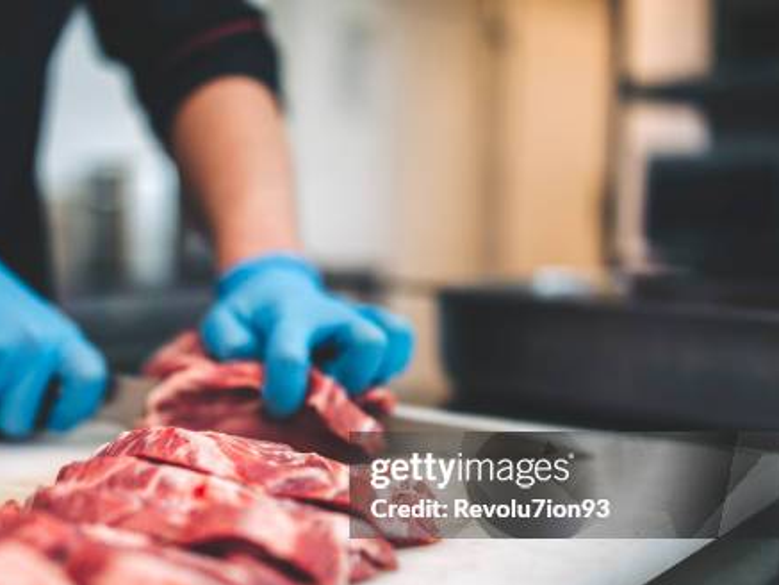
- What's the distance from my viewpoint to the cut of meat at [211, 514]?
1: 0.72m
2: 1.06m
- 1
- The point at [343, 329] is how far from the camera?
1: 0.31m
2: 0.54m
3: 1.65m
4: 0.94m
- 4
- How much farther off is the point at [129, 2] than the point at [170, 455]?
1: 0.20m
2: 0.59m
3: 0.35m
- 3
